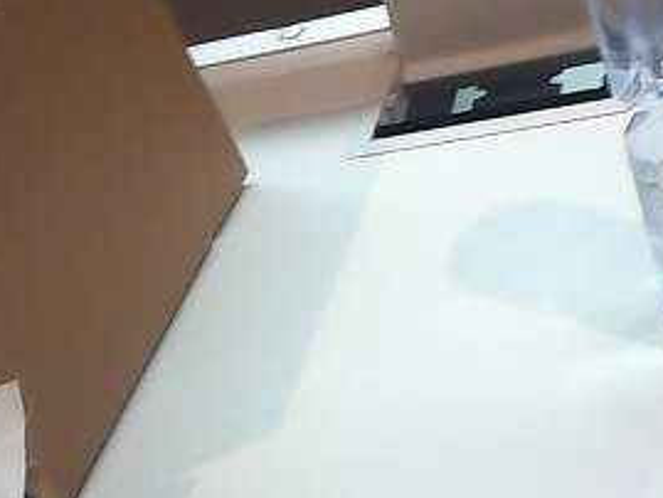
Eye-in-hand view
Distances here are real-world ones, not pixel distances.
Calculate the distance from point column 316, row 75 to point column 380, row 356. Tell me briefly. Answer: Best guess: 29.3 cm.
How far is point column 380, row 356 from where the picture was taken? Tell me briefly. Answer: Maybe 47.1 cm.
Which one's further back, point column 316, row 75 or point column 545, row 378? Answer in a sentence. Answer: The farther one is point column 316, row 75.
